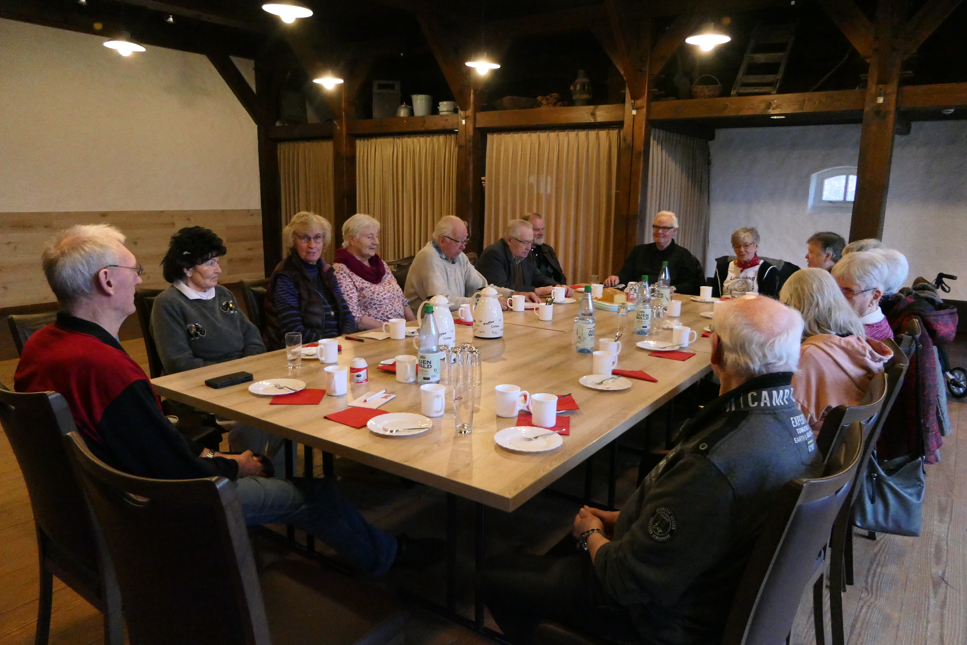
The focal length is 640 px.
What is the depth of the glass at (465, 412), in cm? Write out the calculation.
Endpoints: (464, 384), (463, 434)
Physical size ≈ 15.0 cm
Size in the image = sqrt((464 - 463)^2 + (434 - 384)^2) = 50 px
Distance = focal length * physical size / size in the image = 640 * 15.0 / 50 = 192.0 cm
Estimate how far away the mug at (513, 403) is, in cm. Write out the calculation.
Endpoints: (496, 400), (531, 400)
Physical size ≈ 11.2 cm
Size in the image = 531 - 496 = 35 px
Distance = focal length * physical size / size in the image = 640 * 11.2 / 35 = 204.8 cm
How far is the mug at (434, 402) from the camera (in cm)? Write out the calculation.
Endpoints: (432, 383), (432, 417)
Physical size ≈ 10.6 cm
Size in the image = 417 - 383 = 34 px
Distance = focal length * physical size / size in the image = 640 * 10.6 / 34 = 199.5 cm
